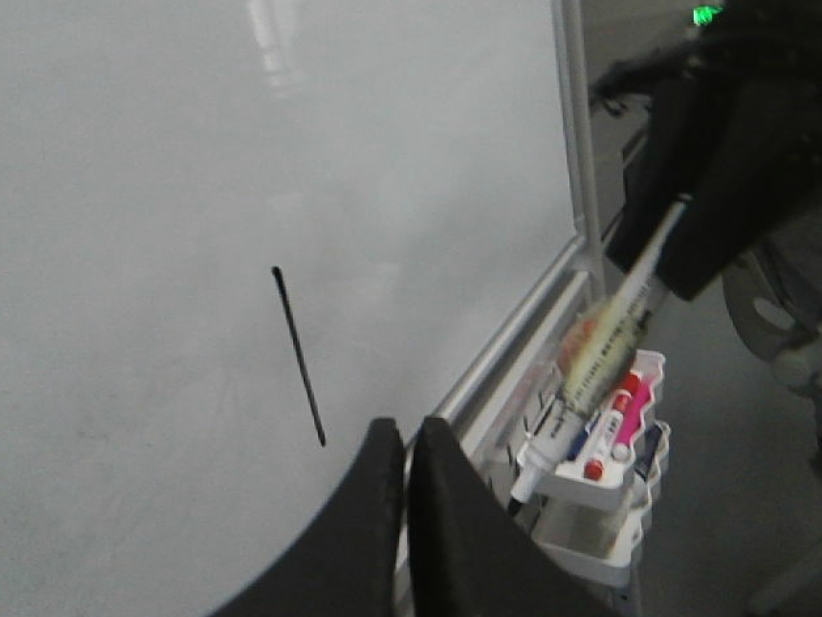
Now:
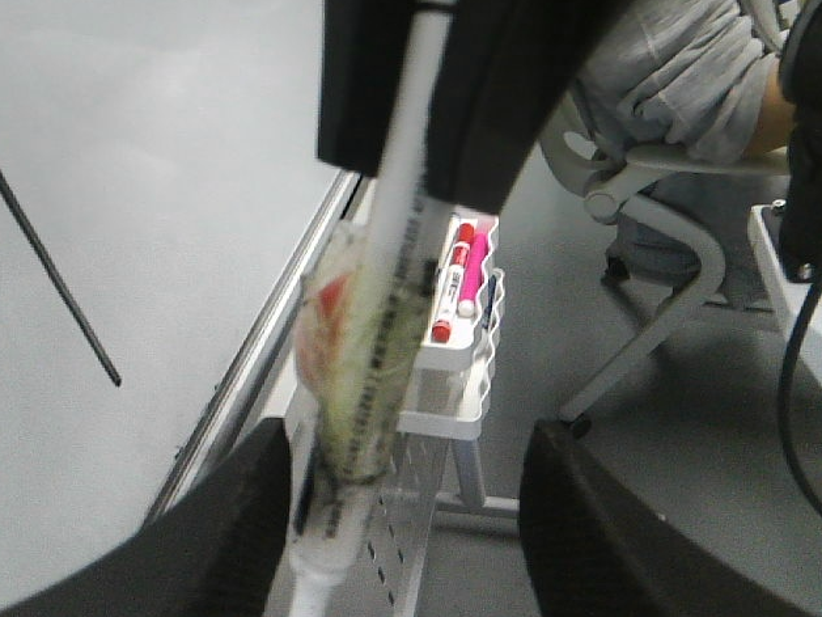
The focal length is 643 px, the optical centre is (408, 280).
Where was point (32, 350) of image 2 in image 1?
[283, 405]
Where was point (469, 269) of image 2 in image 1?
[628, 416]
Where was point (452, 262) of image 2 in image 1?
[613, 407]
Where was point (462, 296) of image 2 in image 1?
[618, 440]
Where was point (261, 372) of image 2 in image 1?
hidden
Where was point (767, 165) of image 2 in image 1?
out of view
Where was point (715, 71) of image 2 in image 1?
out of view
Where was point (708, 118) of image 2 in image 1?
out of view
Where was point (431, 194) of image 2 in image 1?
moved
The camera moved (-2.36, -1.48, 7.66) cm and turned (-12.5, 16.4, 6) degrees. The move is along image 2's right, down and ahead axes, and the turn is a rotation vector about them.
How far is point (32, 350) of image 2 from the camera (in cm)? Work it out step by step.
In image 1: (283, 405)
Lens distortion: small
With the camera's turn undone = (283, 405) rotated by (12.5, -16.4, -6) degrees = (88, 291)
Shift in y = 291 - 350 = -59 px
Pixels from centre = 291 - 280 = 11 px
Depth = (focal length * move down - pixels from centre * move ahead) / shift = (643 * (-1.48) - 11 * 7.66) / (-59) = (-951.64 - 84.26) / (-59) = -1035.9 / (-59) = 17.6 cm
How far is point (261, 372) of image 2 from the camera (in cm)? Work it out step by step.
In image 1: hidden, so can't triangulate
Depth by eye ≈ 29.5 cm
